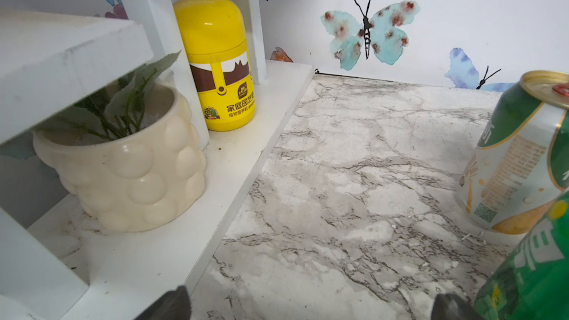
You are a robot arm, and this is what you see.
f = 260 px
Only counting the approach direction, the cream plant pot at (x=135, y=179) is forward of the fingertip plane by 3.5 in.
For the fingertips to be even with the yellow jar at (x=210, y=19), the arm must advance 8.1 in.
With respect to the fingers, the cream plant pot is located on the left.
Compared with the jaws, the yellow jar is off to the left.
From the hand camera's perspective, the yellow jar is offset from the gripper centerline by 3.3 in up.
